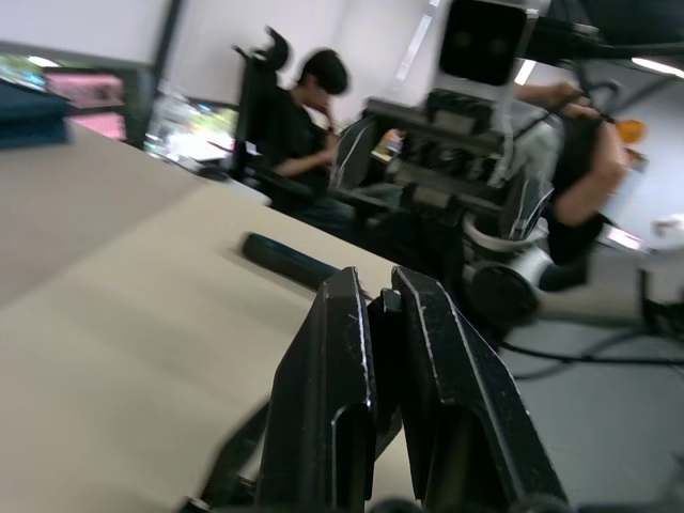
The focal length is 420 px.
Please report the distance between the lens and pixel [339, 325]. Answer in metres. Depth: 0.070 m.
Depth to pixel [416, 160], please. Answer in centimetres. It's about 23.1 cm away.
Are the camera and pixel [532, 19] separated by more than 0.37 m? no
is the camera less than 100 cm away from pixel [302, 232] yes
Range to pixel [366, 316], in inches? Maybe 2.9 in.
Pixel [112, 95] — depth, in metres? Around 0.970 m.
